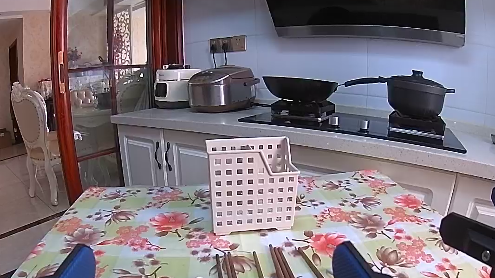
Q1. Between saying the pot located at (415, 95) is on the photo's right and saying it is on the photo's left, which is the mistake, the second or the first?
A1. The second

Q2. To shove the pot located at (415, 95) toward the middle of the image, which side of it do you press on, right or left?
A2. Right

